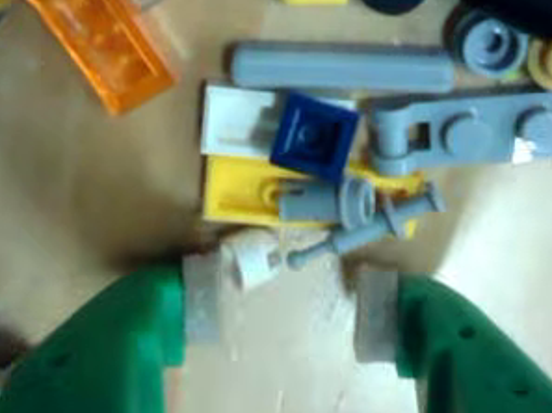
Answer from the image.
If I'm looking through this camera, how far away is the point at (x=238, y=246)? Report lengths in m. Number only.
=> 0.095
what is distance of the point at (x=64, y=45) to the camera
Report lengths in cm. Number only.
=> 8.0
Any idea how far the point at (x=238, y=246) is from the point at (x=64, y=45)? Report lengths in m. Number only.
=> 0.037
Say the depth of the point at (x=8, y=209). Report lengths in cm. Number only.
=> 9.5
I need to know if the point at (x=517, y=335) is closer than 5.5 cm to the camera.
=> No.
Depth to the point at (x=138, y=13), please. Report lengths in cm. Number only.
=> 8.1
